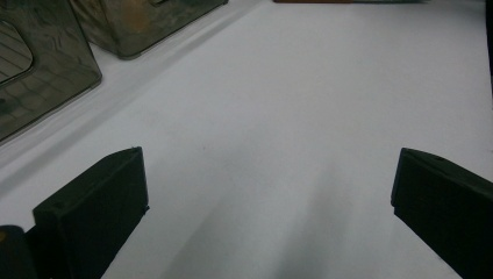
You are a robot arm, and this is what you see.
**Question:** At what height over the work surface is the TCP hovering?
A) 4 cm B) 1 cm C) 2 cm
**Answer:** A

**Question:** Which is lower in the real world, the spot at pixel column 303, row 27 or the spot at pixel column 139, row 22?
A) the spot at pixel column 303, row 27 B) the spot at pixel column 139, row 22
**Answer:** A

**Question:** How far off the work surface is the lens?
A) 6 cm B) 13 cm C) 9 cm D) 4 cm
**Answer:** B

